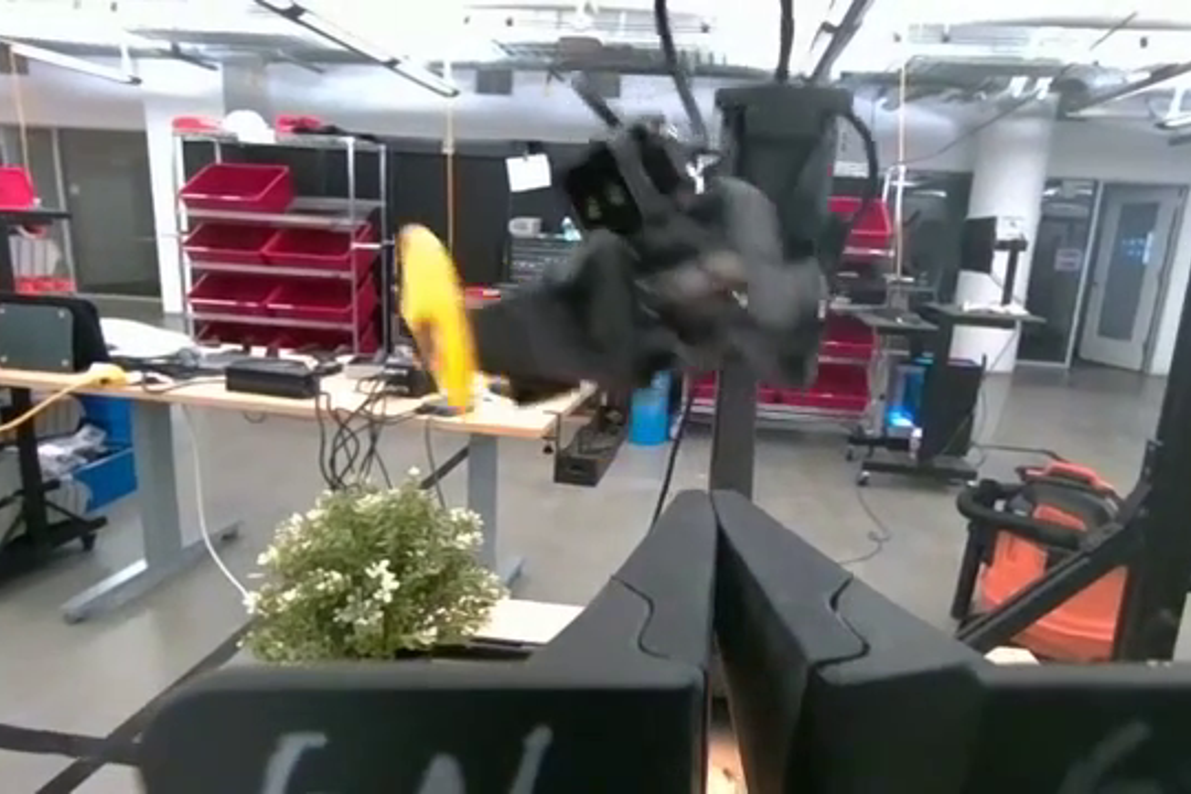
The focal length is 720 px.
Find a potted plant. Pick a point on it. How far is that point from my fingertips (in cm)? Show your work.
Where the fingertips would meet: at (713, 528), depth ~ 11.0 cm
Potted plant: at (380, 592), depth ~ 54.1 cm
Forward = object depth - fingertip depth = 54.1 - 11.0 = 43.1 cm
Right of the fingertips ~ -21.3 cm
Down from the fingertips ~ 12.4 cm
Total distance = sqrt(forward**2 + right**2 + down**2) = sqrt(43.1**2 + (-21.3)**2 + 12.4**2) = 49.6 cm
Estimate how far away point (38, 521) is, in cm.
250.6
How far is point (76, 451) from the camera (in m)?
2.85
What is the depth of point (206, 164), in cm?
475.8
